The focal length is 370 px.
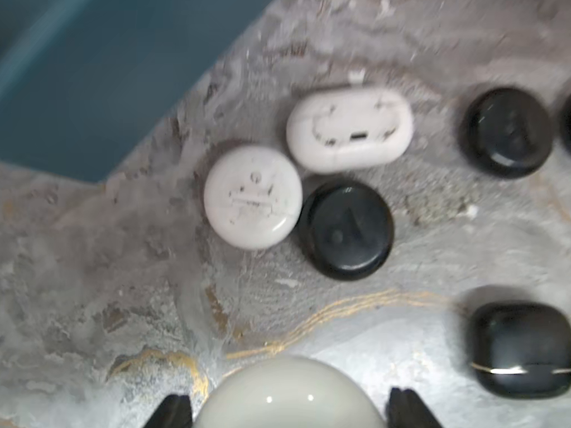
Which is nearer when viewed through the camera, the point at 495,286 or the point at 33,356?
the point at 33,356

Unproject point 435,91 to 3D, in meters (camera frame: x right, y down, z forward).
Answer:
(0.086, -0.066, 0.211)

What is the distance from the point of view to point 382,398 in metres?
0.199

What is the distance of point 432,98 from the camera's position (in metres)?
0.211

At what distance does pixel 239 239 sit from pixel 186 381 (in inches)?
2.89

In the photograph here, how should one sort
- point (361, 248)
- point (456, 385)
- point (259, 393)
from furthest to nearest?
1. point (456, 385)
2. point (361, 248)
3. point (259, 393)

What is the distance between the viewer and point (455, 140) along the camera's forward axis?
0.691 ft

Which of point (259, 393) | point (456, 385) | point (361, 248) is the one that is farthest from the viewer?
point (456, 385)

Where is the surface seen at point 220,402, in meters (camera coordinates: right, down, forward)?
(-0.013, 0.036, 0.080)

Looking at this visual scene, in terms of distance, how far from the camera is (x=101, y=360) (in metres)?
0.188

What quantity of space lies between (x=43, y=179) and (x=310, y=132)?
136mm

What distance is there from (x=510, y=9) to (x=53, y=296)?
29.4 centimetres

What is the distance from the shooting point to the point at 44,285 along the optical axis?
7.40 inches

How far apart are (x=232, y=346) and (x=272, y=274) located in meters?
0.039

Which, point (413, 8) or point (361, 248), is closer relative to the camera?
point (361, 248)

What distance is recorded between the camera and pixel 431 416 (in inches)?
3.29

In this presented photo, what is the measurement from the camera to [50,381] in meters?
0.186

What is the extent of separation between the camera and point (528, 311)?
189 millimetres

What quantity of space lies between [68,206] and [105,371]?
0.079 m

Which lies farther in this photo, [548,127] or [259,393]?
[548,127]

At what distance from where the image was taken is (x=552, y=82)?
21.8 cm

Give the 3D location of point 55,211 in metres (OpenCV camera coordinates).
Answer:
(-0.116, -0.002, 0.191)
